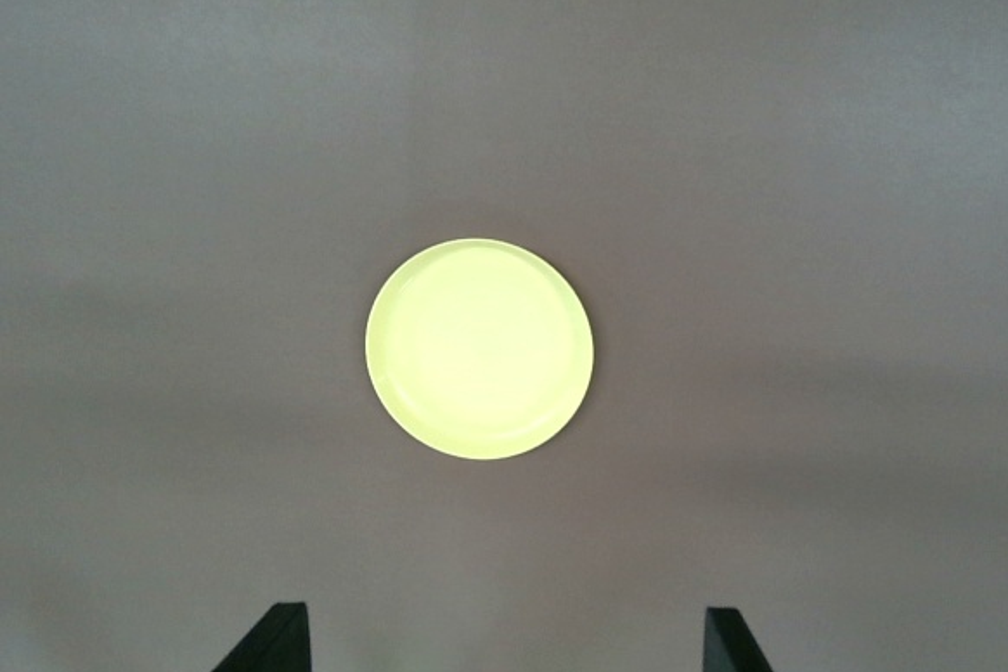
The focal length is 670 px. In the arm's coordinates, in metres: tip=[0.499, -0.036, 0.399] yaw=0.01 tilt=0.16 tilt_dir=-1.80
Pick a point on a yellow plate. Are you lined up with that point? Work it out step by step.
Yellow plate: pixel (478, 338)
Spot straight below the gripper: (558, 320)
Offset right in the image: about -0.066 m
Offset up in the image: about -0.014 m
Image right, in the arm's axes = (cos(yaw), sin(yaw)) = (cos(0.01), sin(0.01)) = (1.000, 0.010)
Image up, in the arm's axes = (-sin(yaw), cos(yaw)) = (-0.010, 1.000)
Move = offset right * image right + offset up * image up = -0.066 * (1.000, 0.010) + (-0.014) * (-0.010, 1.000) = (-0.066, -0.015) m
Goal = tip + move = (0.499, -0.036) + (-0.066, -0.015) = (0.433, -0.051) m
Length of the move = sqrt((-0.066)^2 + (-0.015)^2) = 0.068 m
Lined up (within 0.02 m)? 0.068 >= 0.02, so no
